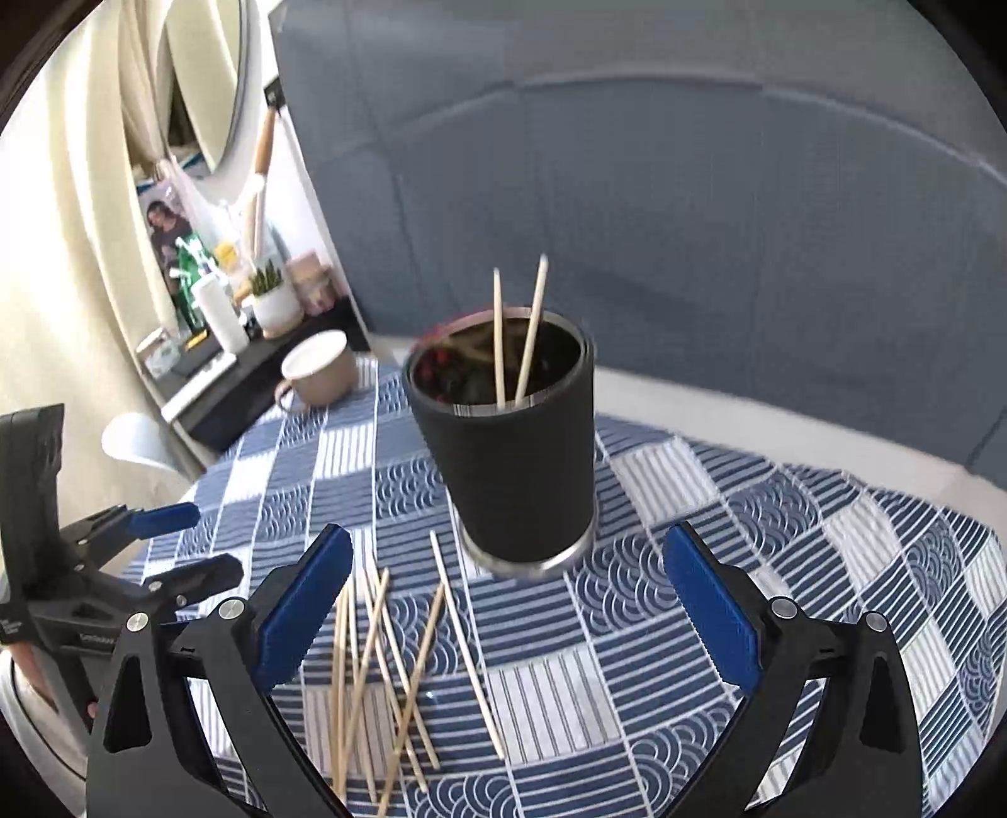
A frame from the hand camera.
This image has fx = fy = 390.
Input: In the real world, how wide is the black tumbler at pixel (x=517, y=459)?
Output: about 9.5 cm
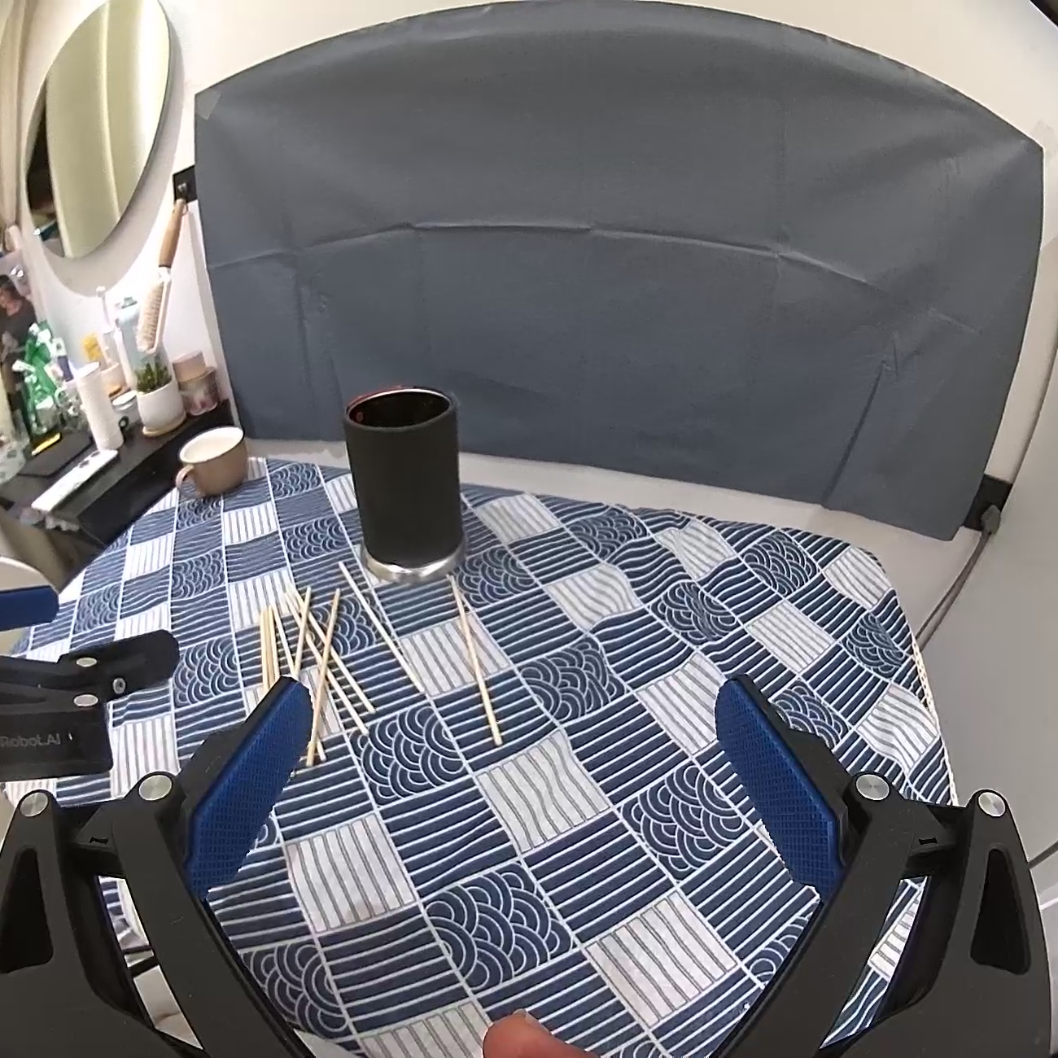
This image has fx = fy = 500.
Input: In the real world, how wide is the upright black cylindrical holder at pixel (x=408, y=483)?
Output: about 9.9 cm
